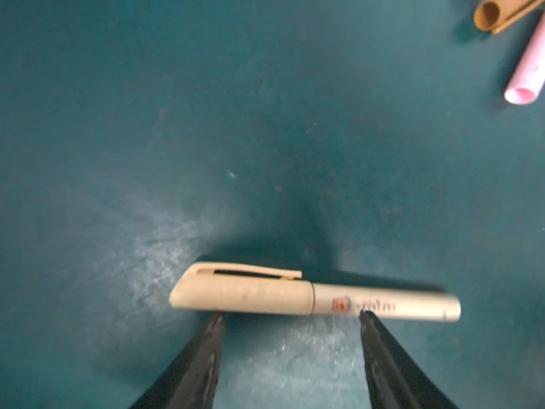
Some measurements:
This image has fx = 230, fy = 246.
Operator: What's the depth of the spot at pixel 430,142 in this frame? Answer in a sentence.
Robot: The depth of the spot at pixel 430,142 is 11cm.
Operator: Measure how far the tan pen at 314,299 and the spot at pixel 30,42 are from each other. Answer in a sentence.
Robot: The straight-line distance between the tan pen at 314,299 and the spot at pixel 30,42 is 15cm.
Operator: How much larger is the depth of the spot at pixel 144,174 than that of the spot at pixel 390,391? Answer in a sentence.
Robot: With the spot at pixel 390,391 set to zero depth, the spot at pixel 144,174 sits at 3cm.
Operator: Depth reading at the spot at pixel 65,151? Answer in a sentence.
Robot: The depth at the spot at pixel 65,151 is 10cm.
Operator: How distant is the spot at pixel 428,207 from the spot at pixel 390,391? Answer in a sentence.
Robot: Going straight from the spot at pixel 390,391 to the spot at pixel 428,207 covers 8cm.
